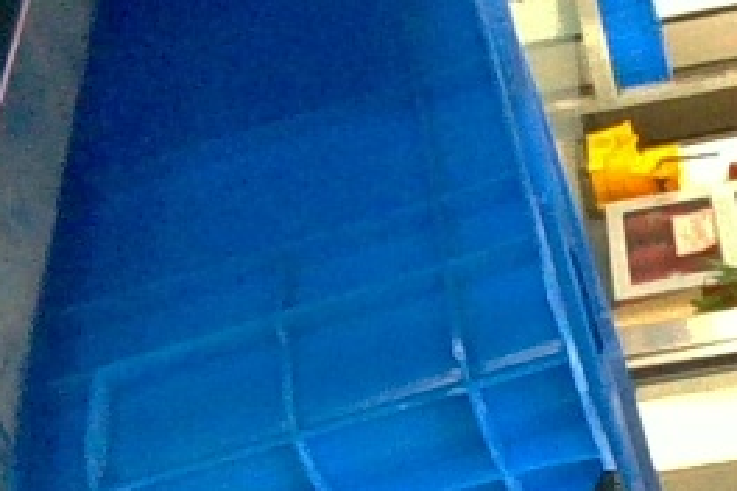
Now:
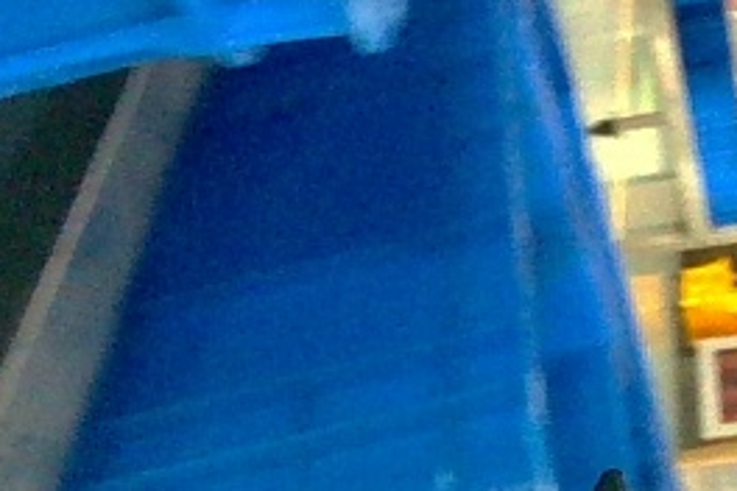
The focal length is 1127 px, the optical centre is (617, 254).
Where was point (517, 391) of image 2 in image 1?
[525, 250]
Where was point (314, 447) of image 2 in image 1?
[305, 323]
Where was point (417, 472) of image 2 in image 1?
[424, 342]
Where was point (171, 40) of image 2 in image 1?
out of view
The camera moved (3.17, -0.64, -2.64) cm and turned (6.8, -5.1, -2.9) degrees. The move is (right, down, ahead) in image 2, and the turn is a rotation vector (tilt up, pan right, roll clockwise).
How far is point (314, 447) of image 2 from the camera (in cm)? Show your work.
In image 1: (305, 323)
Lens distortion: small
Corrected for the turn = (305, 323) rotated by (-6.8, 5.1, 2.9) degrees = (401, 443)
Parallax in x = 401 - 314 = 87 px
Pixels from centre = 401 - 617 = -216 px
Depth = (focal length * move right - pixels from centre * move ahead) / parallax = (1127 * 3.17 - (-216) * (-2.64)) / 87 = (3572.59 - 570.24) / 87 = 3002.35 / 87 = 34.5 cm
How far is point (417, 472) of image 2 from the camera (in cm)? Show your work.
In image 1: (424, 342)
Lens distortion: small
Corrected for the turn = (424, 342) rotated by (-6.8, 5.1, 2.9) degrees = (516, 469)
Parallax in x = 516 - 417 = 99 px
Pixels from centre = 516 - 617 = -101 px
Depth = (focal length * move right - pixels from centre * move ahead) / parallax = (1127 * 3.17 - (-101) * (-2.64)) / 99 = (3572.59 - 266.64) / 99 = 3305.95 / 99 = 33.4 cm
